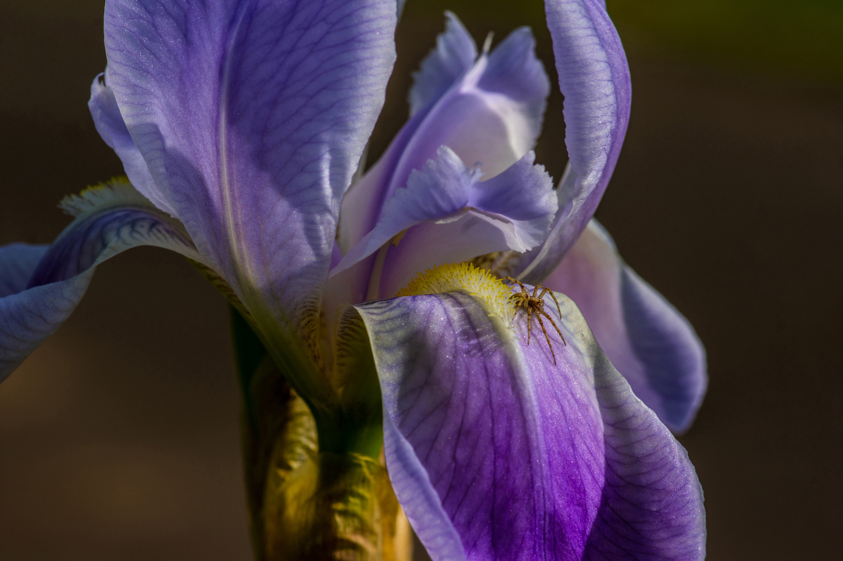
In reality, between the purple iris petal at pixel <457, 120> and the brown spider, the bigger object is the purple iris petal.
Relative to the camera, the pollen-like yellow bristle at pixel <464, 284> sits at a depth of 128 millimetres.
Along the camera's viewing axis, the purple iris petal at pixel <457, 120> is 152 millimetres out.
